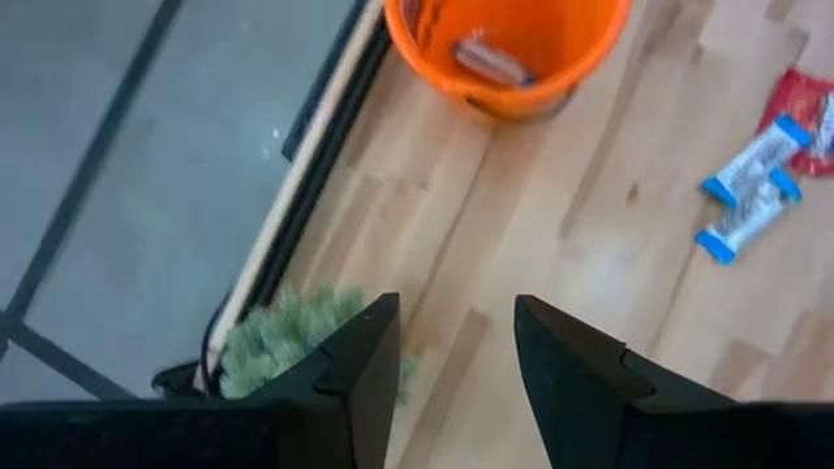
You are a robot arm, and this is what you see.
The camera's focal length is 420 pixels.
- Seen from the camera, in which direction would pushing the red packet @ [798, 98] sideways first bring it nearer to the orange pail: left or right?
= left
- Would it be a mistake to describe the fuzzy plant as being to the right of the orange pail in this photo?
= yes
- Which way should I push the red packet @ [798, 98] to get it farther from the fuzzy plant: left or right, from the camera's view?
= right
